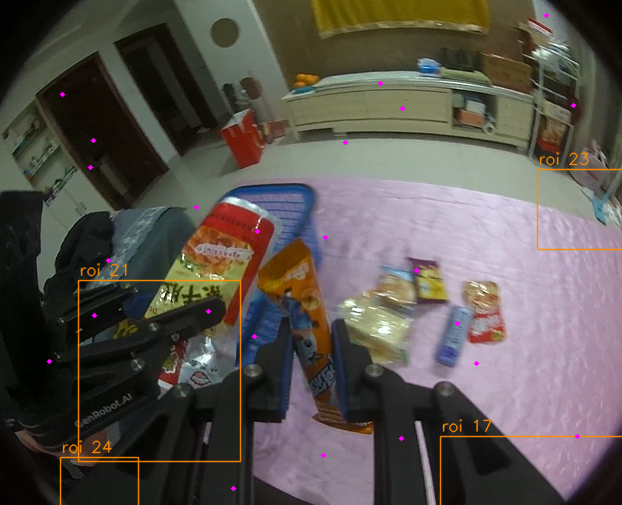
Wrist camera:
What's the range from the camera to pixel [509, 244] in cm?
30.3 centimeters.
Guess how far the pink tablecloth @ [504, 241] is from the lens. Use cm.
30.9 centimeters.
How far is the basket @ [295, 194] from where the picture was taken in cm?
32.8 centimeters.
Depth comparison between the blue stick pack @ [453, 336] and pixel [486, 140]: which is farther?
Pixel [486, 140].
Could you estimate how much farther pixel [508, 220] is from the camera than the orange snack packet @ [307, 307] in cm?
23.0 centimeters.
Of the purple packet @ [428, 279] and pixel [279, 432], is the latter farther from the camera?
No.
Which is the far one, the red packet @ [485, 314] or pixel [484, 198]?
Pixel [484, 198].
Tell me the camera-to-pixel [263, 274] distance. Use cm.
10.9 centimeters.
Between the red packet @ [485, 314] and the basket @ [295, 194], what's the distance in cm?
31.7 centimeters.
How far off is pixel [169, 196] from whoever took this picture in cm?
188.0 centimeters.
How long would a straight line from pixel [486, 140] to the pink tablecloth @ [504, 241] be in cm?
141.3 centimeters.
